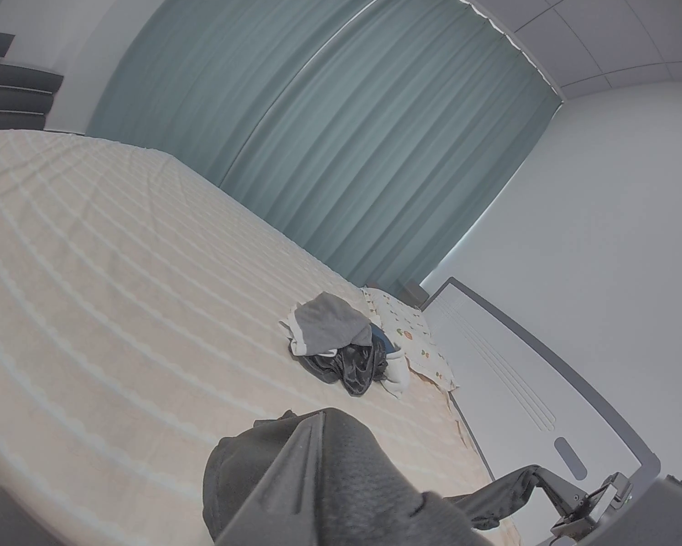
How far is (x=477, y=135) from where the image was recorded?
5.154ft

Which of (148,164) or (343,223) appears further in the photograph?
(343,223)

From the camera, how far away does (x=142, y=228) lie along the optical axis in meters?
0.488

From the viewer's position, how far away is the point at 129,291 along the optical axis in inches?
12.83

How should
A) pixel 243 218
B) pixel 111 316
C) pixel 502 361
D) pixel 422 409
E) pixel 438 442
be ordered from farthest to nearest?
pixel 243 218
pixel 502 361
pixel 422 409
pixel 438 442
pixel 111 316

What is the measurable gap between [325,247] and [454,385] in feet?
4.136

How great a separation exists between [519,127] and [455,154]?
2.289 feet

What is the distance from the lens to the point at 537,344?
74.2 centimetres

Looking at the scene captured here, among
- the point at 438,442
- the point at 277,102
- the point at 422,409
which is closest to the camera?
the point at 438,442

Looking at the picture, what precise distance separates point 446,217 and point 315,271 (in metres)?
1.177

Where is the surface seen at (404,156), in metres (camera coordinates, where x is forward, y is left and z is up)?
(1.614, -0.461, 0.843)

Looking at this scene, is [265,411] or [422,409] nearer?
[265,411]

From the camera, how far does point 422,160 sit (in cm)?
162.5

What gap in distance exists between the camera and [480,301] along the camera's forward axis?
1.163 metres

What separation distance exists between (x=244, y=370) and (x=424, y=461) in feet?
1.625

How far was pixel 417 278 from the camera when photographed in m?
1.905

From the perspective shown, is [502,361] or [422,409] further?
[502,361]

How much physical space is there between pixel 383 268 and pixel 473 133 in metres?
1.282

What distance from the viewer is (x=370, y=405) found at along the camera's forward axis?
1.775 feet

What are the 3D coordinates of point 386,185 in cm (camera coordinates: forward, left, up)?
(167.6, -32.8, 63.5)

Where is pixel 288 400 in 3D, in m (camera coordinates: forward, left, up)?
(0.390, 0.096, -0.234)

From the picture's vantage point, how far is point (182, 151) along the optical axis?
1527mm

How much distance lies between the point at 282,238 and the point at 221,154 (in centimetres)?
90.5
